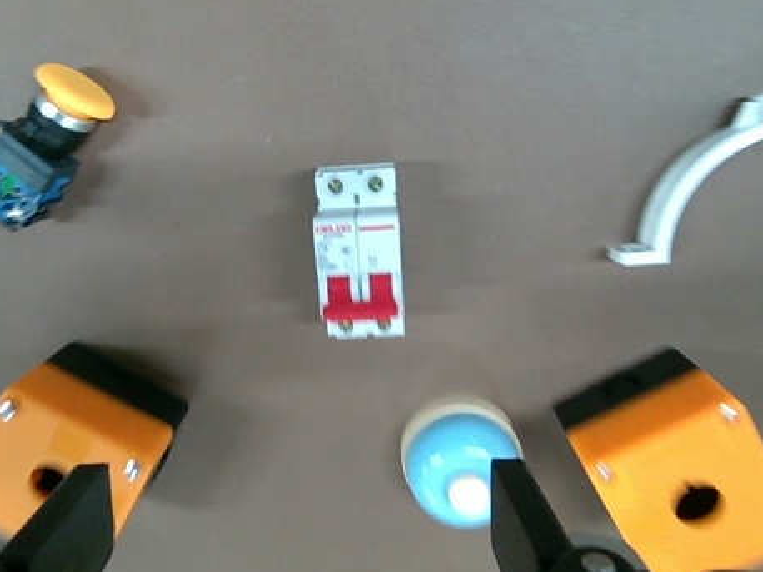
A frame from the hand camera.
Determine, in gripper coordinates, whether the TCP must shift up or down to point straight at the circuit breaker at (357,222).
up

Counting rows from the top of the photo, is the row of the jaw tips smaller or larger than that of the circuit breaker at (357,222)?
larger

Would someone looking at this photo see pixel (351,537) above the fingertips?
no

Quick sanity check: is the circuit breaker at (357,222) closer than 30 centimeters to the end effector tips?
yes

